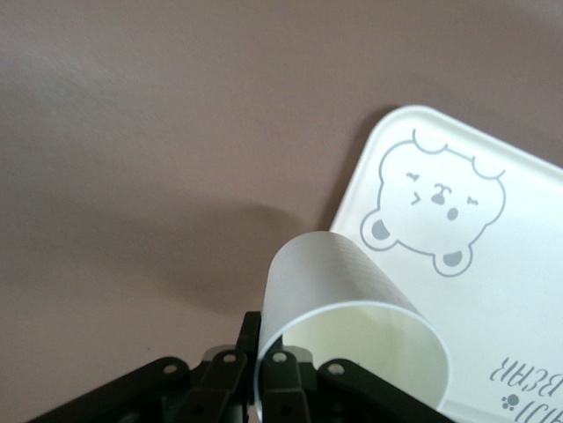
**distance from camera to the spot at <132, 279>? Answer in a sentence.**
The distance from the camera to the spot at <132, 279> is 0.242m.

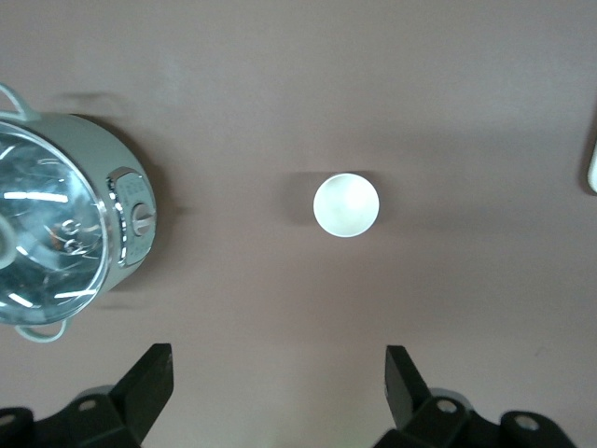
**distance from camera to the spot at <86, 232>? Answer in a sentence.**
The distance from the camera to the spot at <86, 232> is 0.450m.

